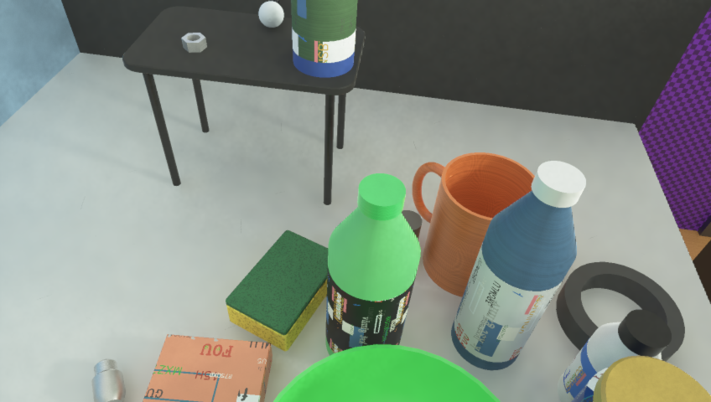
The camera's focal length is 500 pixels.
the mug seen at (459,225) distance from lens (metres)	0.431
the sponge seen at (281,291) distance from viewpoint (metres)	0.442
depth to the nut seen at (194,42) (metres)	0.470
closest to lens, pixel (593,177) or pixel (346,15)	pixel (346,15)
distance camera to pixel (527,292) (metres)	0.354
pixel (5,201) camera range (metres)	0.542
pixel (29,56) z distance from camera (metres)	0.662
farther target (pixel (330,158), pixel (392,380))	pixel (330,158)
